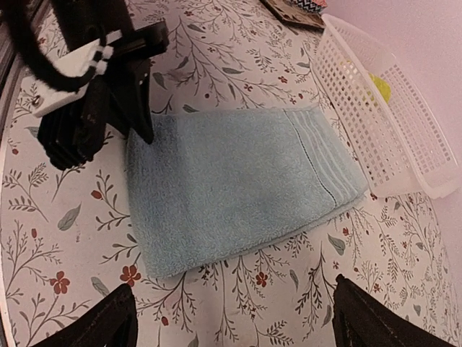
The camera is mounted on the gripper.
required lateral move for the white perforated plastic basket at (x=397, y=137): right
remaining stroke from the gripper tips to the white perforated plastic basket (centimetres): 19
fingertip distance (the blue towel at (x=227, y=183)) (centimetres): 16
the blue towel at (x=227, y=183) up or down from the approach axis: down
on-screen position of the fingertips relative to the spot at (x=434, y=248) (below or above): below
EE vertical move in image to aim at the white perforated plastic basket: up
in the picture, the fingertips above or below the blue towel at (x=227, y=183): below
